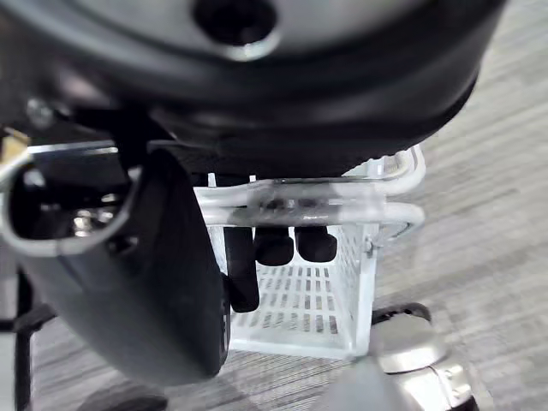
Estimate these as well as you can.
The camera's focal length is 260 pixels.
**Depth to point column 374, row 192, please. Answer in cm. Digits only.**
10.0

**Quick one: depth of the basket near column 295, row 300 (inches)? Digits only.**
12.3

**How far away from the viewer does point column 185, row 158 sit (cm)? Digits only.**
6.8

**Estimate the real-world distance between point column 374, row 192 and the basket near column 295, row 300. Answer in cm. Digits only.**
24.4

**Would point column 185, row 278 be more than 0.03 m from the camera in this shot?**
Yep.

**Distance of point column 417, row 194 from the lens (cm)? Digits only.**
65.5

